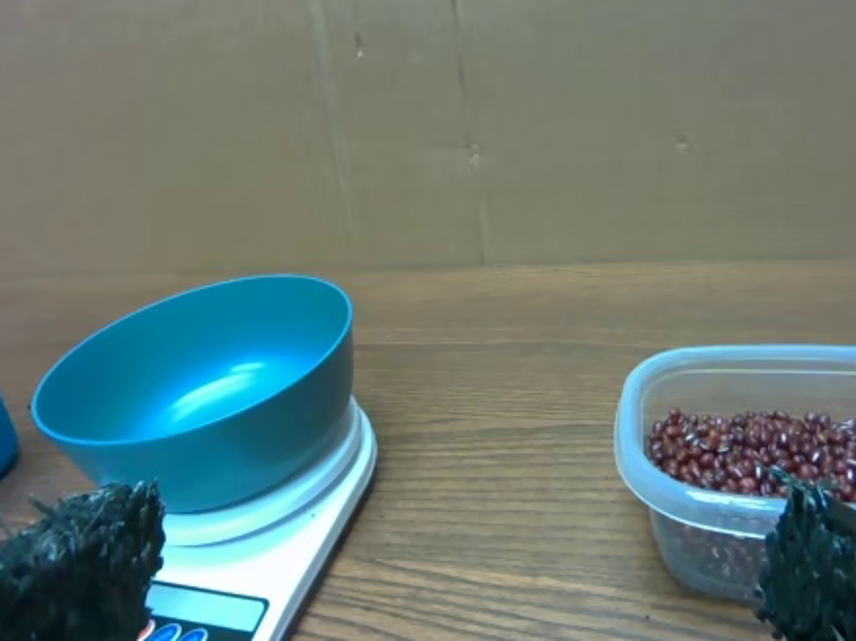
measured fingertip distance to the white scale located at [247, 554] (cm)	26
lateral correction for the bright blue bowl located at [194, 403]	left
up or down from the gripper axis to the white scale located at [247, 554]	down
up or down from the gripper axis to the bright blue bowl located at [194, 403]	down
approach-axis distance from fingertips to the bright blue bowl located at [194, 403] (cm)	26
